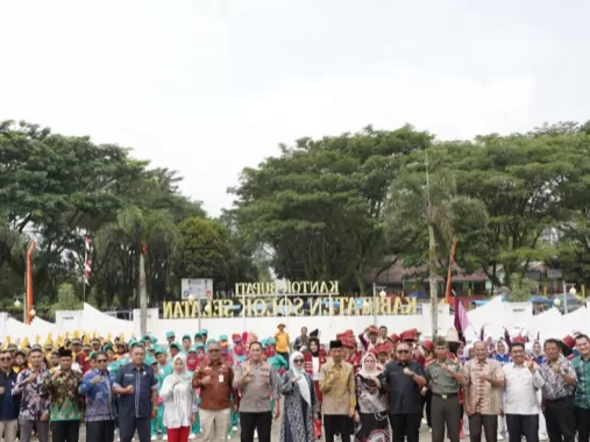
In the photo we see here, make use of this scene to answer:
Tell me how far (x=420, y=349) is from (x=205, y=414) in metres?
3.45

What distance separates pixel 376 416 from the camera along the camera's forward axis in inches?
360

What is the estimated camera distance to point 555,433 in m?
9.06

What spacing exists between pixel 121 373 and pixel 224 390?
1.23 meters

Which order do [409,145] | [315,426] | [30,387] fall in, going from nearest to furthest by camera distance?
1. [30,387]
2. [315,426]
3. [409,145]

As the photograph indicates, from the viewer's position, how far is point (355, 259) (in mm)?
42033

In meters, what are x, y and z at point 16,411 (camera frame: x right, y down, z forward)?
(-3.26, 2.23, 8.95)

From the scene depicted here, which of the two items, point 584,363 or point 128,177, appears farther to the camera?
point 128,177

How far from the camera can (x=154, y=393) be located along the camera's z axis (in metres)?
9.36

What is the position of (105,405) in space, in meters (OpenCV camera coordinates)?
(-2.20, 2.14, 8.91)

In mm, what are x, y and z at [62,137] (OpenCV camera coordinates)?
(-12332, -4410, 40682)

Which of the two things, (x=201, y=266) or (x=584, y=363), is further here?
(x=201, y=266)

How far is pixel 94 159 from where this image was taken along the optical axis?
41.5 m

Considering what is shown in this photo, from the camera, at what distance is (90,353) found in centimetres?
1281

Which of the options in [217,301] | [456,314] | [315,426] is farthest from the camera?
[217,301]

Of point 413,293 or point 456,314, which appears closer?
point 456,314

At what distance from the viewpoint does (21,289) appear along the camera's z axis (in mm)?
43737

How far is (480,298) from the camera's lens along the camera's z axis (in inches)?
1855

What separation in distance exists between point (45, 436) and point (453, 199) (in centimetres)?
2200

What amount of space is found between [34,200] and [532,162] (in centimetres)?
2391

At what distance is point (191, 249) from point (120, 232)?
681cm

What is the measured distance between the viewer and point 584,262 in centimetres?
4094

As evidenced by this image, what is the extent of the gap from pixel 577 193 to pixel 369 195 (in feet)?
31.9
